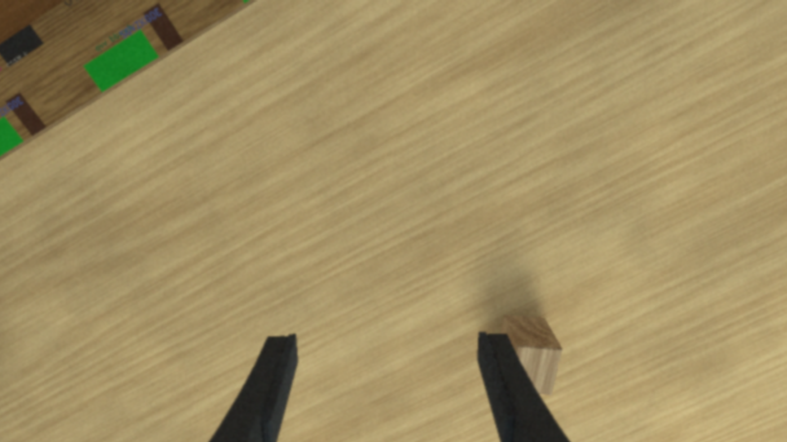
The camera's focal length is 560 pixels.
Operator: Is the block positioned less than 300 mm from the arm's fingertips? Yes or no?
Robot: Yes
Operator: What planar move lines the claw up with point (755, 126), no forward motion? Use millimeters.
Robot: right 185 and up 35
Operator: Test item: indicate whether point (290, 278) is located left or right of the gripper.
Robot: left
Operator: How far laterally do the gripper fingers have to travel to be aligned with point (289, 247)? Use millimeters.
Robot: left 52
Operator: Distance the end effector must still advance to draw even with point (755, 126)? Use millimeters.
Robot: 150
Operator: What's the approach-axis offset to point (290, 278) from the fingertips? Use millimeters.
Robot: 148
Operator: How much reach is still needed along the approach axis to get level with point (289, 247)? Use millimeters.
Robot: 148
